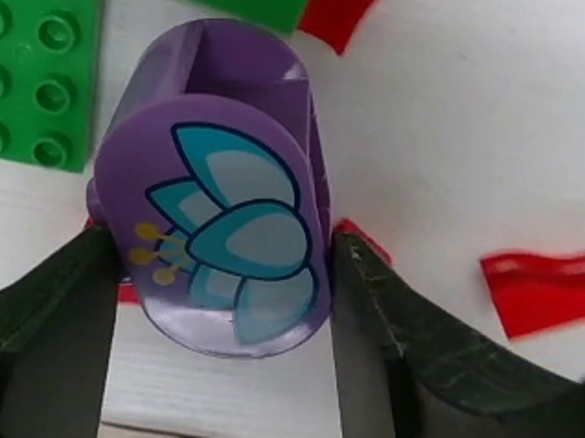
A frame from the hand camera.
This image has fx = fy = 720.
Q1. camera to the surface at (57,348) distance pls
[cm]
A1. It's 10.0 cm away.

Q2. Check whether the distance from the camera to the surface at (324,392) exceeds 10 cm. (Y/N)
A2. Y.

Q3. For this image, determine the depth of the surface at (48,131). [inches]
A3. Depth: 6.9 in.

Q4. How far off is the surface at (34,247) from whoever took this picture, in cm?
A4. 21.0 cm from the camera.

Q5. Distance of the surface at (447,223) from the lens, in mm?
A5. Its depth is about 203 mm.

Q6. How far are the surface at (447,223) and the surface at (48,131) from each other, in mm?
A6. Straight line: 109 mm.

